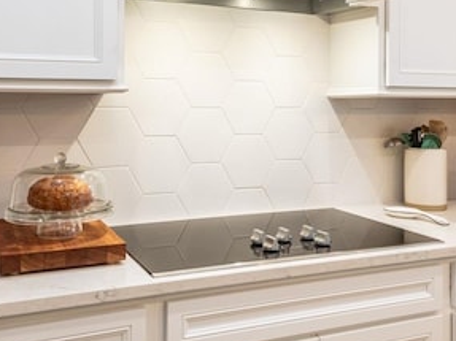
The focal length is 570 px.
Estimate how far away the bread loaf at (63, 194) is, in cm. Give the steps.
Endpoints: (26, 195), (92, 195)
True span ≈ 17.9 cm
Span in pixels = 92 − 26 = 66 px
Depth = focal length × true span ÷ span in pixels = 570 × 17.9 ÷ 66 = 154.6 cm
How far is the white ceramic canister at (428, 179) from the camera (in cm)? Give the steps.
Endpoints: (425, 149), (425, 209)
True span ≈ 24.0 cm
Span in pixels = 209 − 149 = 60 px
Depth = focal length × true span ÷ span in pixels = 570 × 24.0 ÷ 60 = 228.0 cm
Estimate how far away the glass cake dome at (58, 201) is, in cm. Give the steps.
Endpoints: (7, 205), (112, 205)
True span ≈ 28.8 cm
Span in pixels = 112 − 7 = 105 px
Depth = focal length × true span ÷ span in pixels = 570 × 28.8 ÷ 105 = 156.3 cm
